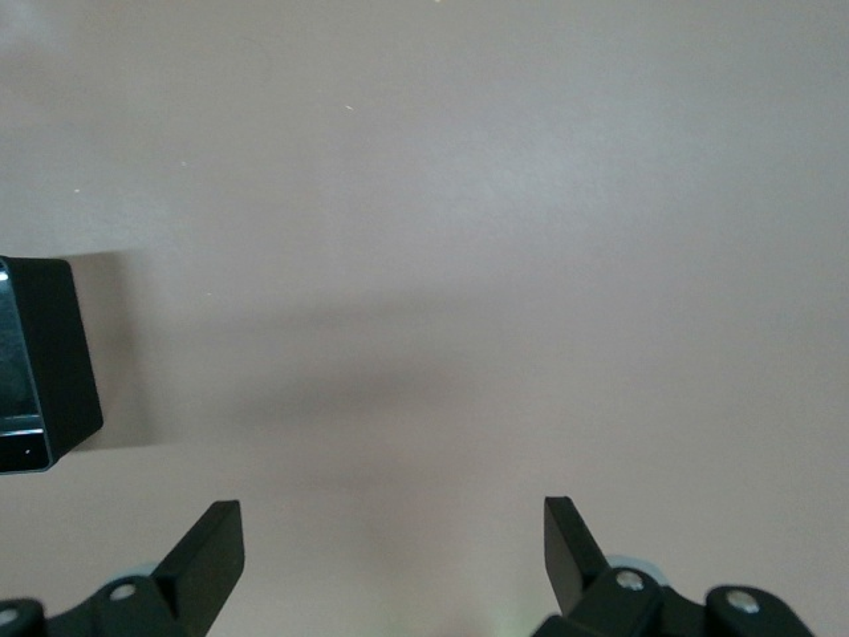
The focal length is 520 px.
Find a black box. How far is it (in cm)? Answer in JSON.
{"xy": [48, 390], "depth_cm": 56.3}
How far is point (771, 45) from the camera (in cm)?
55.3
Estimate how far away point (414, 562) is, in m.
0.683
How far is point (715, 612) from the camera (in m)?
0.094
